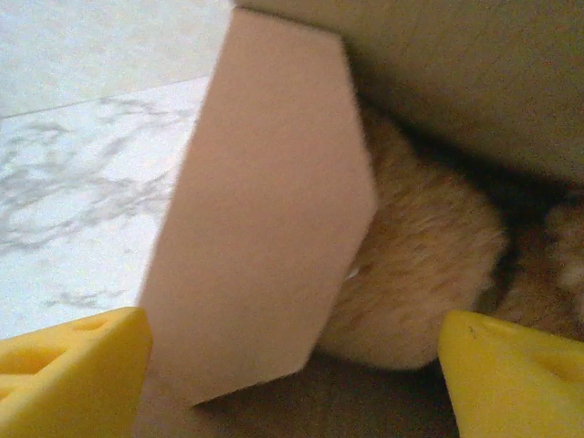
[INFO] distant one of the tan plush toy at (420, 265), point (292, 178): The tan plush toy at (420, 265)
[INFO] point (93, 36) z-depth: 477 mm
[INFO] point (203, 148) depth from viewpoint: 114 mm
